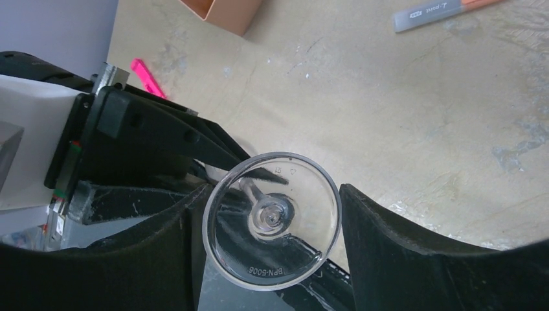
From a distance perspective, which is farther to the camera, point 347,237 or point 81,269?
point 347,237

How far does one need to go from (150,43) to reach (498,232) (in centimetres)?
66.2

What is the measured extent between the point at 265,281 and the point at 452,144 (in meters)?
0.311

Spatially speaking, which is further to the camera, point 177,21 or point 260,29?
point 177,21

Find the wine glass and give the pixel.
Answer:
(272, 223)

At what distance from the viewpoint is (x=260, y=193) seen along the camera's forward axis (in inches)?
5.68

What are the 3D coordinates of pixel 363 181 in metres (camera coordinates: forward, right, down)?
(0.399, 0.119, 0.031)

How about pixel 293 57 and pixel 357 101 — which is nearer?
pixel 357 101

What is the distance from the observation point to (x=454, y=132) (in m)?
0.339

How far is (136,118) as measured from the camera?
0.453 feet

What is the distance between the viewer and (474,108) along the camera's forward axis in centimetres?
32.6

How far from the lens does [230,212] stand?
0.455 ft

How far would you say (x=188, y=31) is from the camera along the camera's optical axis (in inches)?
20.39

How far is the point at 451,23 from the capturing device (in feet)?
1.070

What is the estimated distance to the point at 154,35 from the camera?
1.841 feet

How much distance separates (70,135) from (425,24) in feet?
1.239

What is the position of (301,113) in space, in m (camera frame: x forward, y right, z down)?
(0.431, 0.033, -0.072)

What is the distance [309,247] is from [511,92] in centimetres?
31.6
